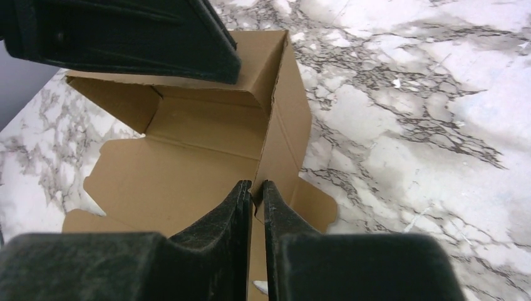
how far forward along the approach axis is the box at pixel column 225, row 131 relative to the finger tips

0.098 m

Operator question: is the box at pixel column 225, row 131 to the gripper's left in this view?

yes

